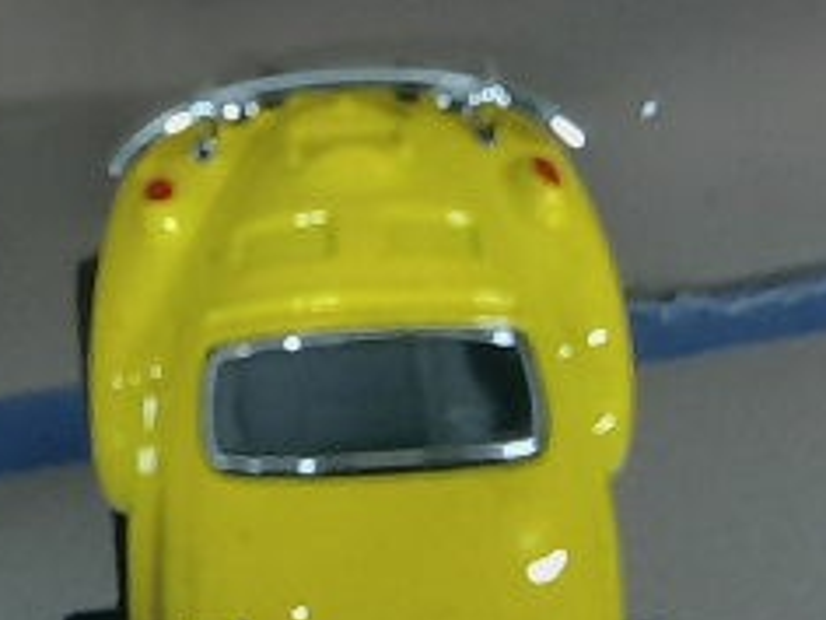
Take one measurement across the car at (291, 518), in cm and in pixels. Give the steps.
True size ≈ 4.1 cm
Edges: (117, 518), (610, 518)
Size in pixels = 610 - 117 = 493 px
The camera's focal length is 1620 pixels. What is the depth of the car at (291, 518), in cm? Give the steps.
Depth = focal length * true size / size in pixels = 1620 * 4.1 / 493 = 13.5 cm
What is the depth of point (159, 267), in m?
0.14
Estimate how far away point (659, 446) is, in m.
0.20
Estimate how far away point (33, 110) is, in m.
0.17
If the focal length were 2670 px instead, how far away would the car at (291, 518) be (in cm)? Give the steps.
Depth = focal length * true size / size in pixels = 2670 * 4.1 / 493 = 22.2 cm
